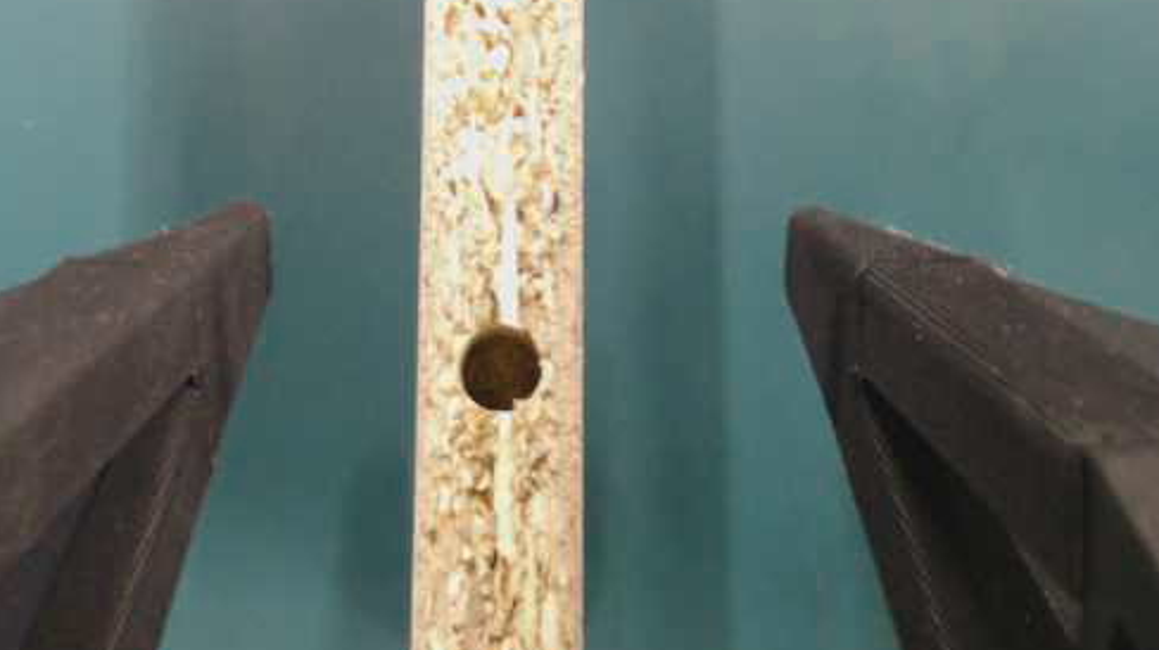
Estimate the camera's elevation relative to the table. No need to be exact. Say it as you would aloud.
eight inches

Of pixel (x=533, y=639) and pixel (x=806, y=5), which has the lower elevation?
pixel (x=806, y=5)

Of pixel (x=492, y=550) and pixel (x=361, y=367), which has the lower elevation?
pixel (x=361, y=367)

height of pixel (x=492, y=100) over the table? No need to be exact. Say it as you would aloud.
two inches

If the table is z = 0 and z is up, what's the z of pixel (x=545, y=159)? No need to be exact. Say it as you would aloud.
two inches

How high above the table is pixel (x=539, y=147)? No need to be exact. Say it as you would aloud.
two inches

